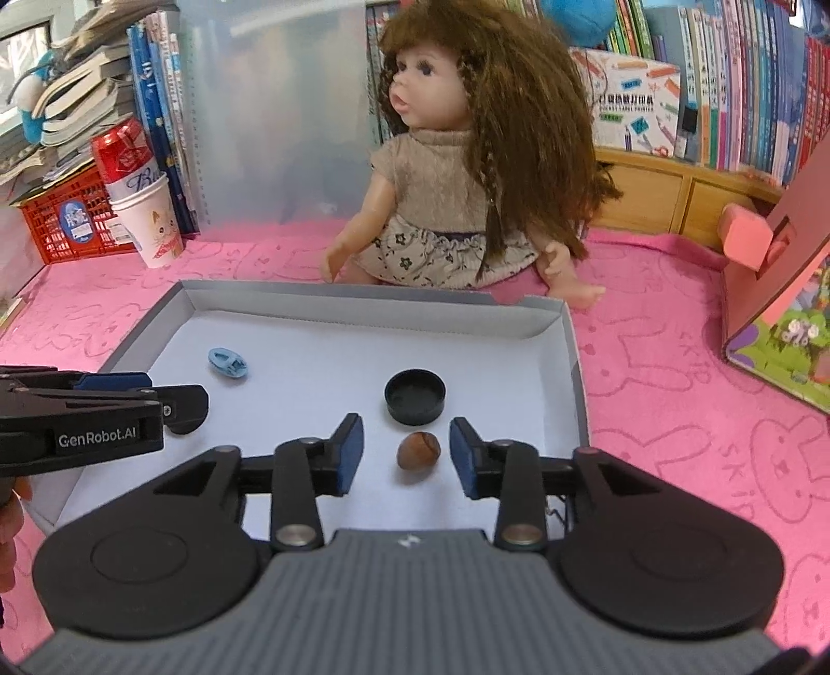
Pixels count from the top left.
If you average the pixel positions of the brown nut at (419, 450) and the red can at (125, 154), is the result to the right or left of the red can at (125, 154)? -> right
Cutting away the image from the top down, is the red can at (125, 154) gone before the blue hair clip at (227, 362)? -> yes
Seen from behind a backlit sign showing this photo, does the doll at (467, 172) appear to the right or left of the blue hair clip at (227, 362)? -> left
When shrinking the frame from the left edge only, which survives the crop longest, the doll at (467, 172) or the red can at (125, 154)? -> the doll
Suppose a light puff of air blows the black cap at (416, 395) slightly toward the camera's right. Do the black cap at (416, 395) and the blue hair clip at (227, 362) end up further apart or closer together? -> further apart
